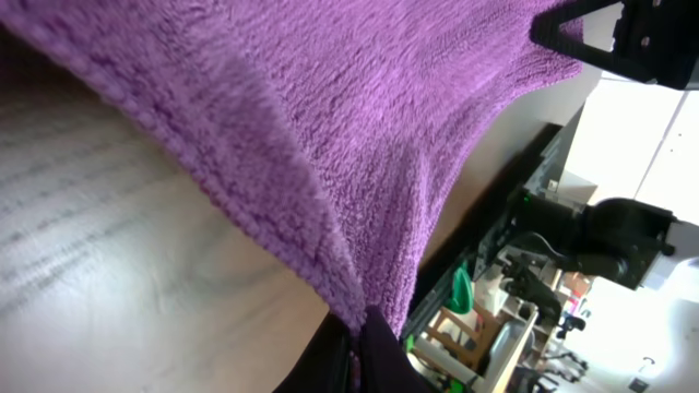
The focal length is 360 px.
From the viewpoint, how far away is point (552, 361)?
3972 millimetres

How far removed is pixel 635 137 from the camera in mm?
3329

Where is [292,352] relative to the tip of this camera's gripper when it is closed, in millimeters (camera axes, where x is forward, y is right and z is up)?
(134, -38, -67)

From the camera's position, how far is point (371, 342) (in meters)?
0.071

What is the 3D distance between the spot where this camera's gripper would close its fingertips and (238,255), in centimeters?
8.6

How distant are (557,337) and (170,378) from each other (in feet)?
15.428

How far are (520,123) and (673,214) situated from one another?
176 mm

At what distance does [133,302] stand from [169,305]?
0.59 inches

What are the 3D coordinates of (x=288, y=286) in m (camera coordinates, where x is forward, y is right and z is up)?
(0.200, -0.036, -0.050)

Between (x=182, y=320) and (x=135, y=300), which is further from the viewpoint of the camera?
(x=182, y=320)

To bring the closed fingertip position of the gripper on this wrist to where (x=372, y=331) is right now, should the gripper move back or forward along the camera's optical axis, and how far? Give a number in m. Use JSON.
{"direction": "back", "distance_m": 0.020}

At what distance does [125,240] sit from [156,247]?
0.012 meters

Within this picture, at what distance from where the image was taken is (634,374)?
3.609 meters

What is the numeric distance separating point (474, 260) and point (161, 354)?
317mm

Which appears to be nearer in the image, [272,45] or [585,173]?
[272,45]

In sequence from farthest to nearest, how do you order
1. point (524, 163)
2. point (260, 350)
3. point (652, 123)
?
point (652, 123) → point (524, 163) → point (260, 350)

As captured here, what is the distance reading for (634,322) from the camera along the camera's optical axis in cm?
353.5

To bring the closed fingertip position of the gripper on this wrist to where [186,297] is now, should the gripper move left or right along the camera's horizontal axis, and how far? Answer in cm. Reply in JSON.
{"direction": "left", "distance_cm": 6.9}

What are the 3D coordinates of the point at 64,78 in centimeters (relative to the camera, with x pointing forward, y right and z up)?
(9.3, -7.6, 3.2)

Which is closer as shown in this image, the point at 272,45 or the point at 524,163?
the point at 272,45

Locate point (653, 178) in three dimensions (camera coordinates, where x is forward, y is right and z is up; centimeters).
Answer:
(331.5, 284.8, 17.7)

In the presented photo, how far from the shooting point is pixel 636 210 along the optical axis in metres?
0.354

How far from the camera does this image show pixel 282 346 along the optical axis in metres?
0.218

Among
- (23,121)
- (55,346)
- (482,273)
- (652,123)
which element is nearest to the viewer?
(23,121)

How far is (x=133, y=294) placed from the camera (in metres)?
0.130

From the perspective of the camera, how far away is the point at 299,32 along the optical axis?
0.455ft
